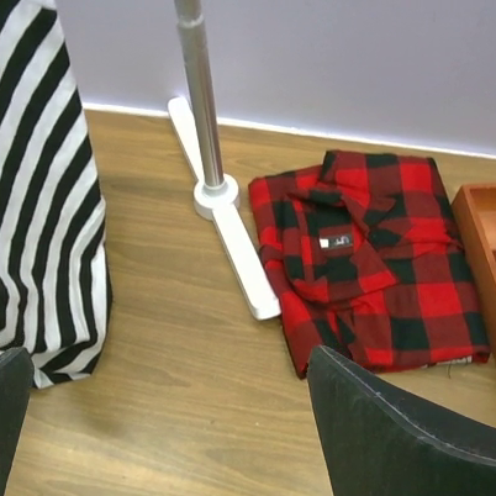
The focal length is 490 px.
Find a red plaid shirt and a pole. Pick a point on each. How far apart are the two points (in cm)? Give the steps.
Red plaid shirt: at (363, 259), depth ≈ 53.2 cm
Pole: at (193, 43), depth ≈ 42.2 cm
Difference across the image ≈ 26.2 cm
Depth difference = 53.2 − 42.2 = 11.0 cm
Total distance = √(difference across the image² + depth difference²) = √(26.2² + 11.0²) = 28.4 cm
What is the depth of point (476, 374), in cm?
49.3
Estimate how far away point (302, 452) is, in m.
0.478
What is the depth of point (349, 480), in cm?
11.2
